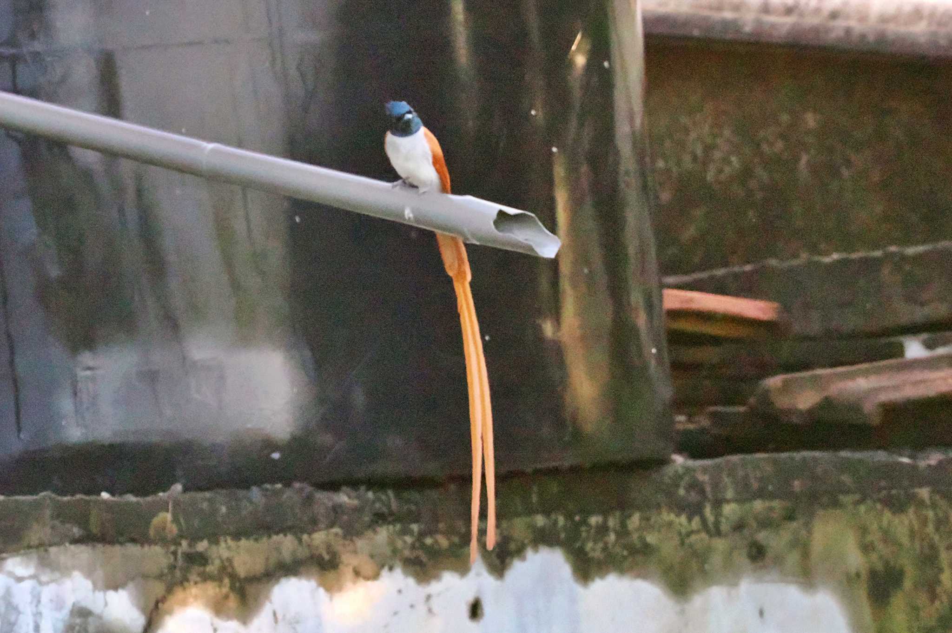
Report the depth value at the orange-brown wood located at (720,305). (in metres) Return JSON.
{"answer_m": 0.971}
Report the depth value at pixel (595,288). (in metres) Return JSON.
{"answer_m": 0.798}
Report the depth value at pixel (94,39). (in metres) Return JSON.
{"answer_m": 0.785}
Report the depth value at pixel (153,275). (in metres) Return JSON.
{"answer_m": 0.791}
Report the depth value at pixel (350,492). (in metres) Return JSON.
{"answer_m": 0.783}
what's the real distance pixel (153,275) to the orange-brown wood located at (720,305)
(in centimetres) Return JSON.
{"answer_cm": 47.8}
